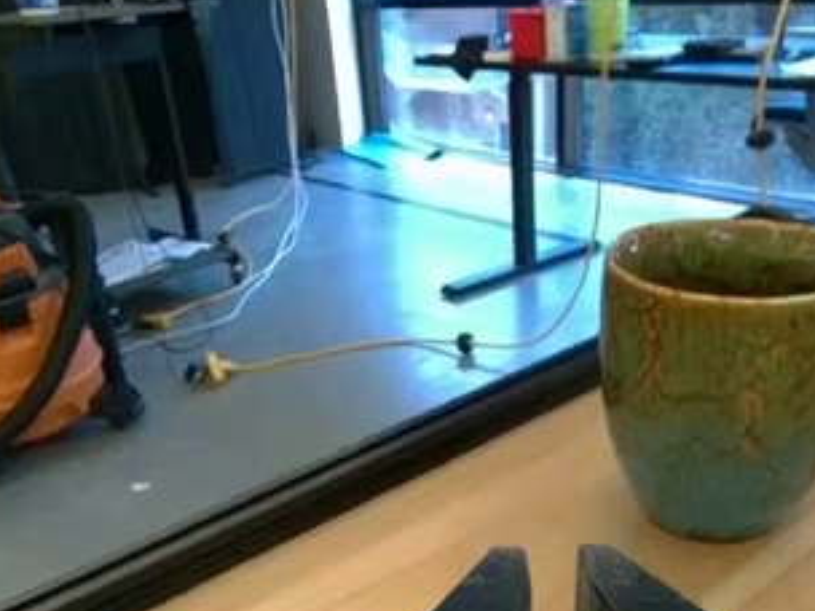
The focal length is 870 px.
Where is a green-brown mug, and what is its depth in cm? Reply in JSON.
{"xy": [762, 322], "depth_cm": 29.0}
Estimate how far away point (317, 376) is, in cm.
272.8
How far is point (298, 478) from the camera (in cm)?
39.8
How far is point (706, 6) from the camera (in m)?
3.57
